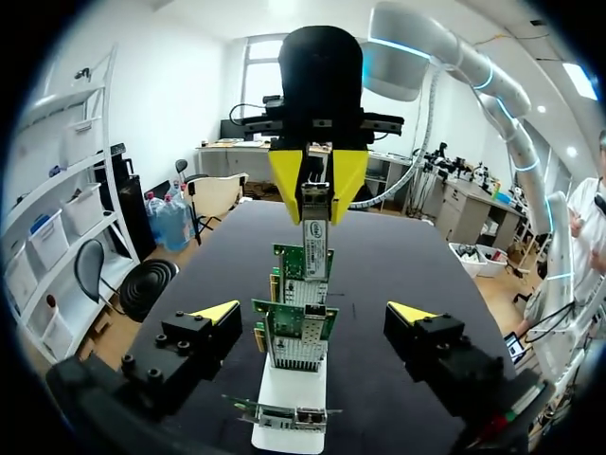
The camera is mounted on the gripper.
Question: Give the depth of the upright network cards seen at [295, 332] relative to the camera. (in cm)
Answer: Around 15.7 centimetres.

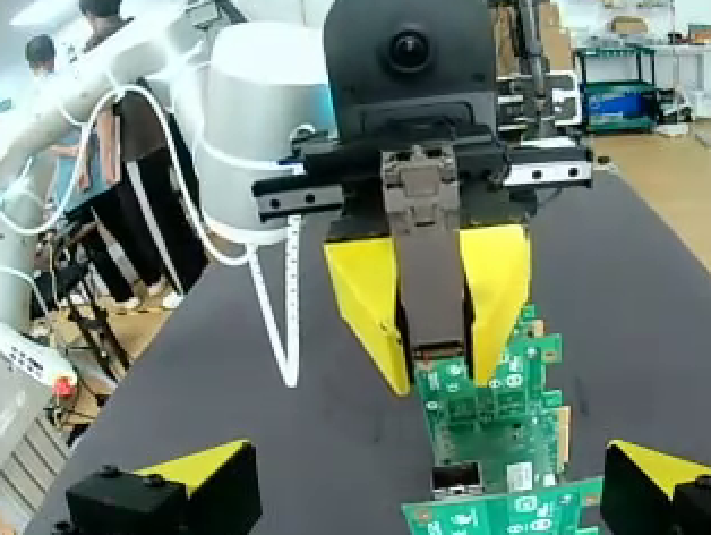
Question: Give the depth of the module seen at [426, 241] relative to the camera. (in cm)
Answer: Around 9.5 centimetres.

